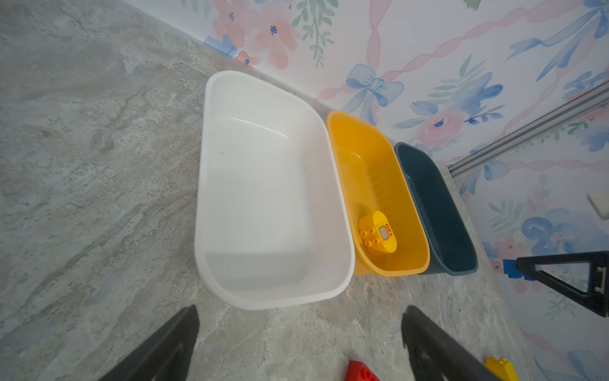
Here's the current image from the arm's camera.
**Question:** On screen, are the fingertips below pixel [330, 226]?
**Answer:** Yes.

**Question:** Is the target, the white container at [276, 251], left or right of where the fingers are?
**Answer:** Left.

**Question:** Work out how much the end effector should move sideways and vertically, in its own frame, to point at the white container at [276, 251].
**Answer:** 2.5 cm left, 8.4 cm down.

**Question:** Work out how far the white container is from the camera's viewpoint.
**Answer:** 25.6 cm.

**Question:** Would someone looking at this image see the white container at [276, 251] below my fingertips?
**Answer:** No.

